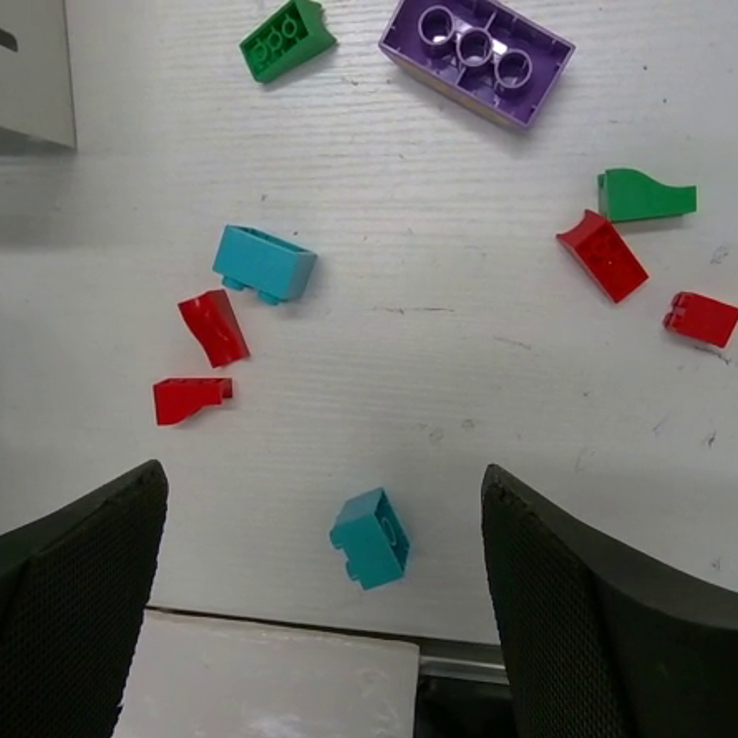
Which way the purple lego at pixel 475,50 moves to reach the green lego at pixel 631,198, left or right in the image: right.
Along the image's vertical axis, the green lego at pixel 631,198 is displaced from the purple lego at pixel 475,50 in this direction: down.
